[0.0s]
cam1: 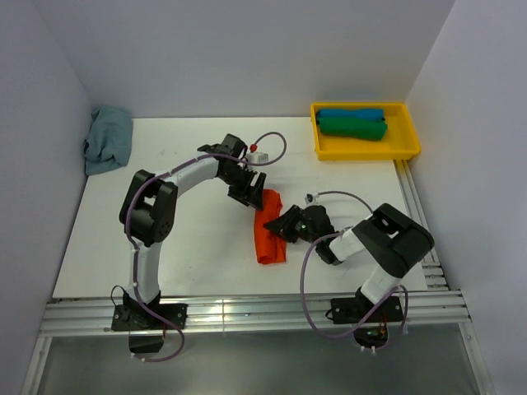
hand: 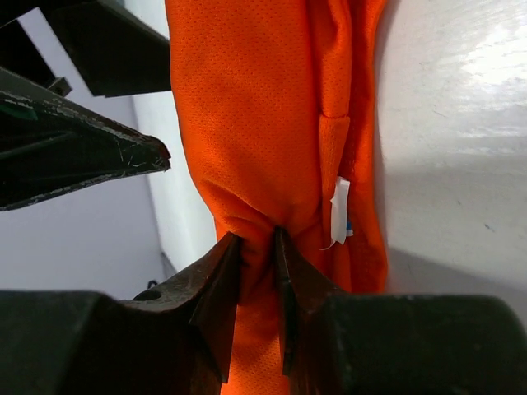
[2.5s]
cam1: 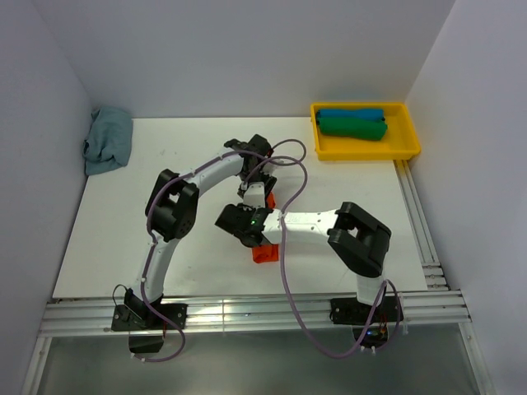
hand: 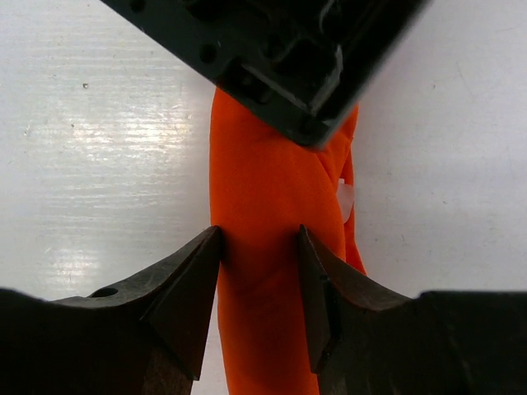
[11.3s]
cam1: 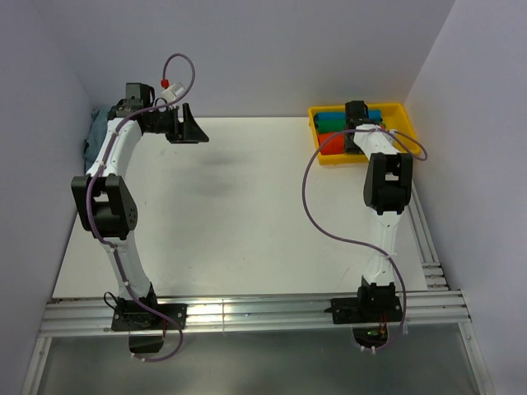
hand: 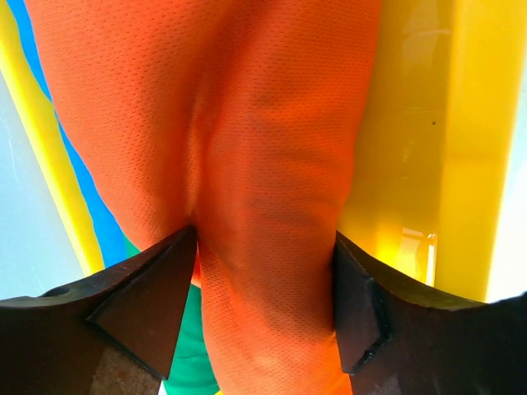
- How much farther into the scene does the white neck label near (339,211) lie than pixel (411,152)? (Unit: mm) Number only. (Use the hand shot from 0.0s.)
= 24
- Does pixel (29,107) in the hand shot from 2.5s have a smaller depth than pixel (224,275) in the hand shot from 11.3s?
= no
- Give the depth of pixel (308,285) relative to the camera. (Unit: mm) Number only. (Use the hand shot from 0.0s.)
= 82
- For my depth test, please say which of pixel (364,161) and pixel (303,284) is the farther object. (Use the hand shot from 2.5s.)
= pixel (364,161)
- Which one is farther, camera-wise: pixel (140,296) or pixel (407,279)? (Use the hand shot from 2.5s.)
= pixel (407,279)
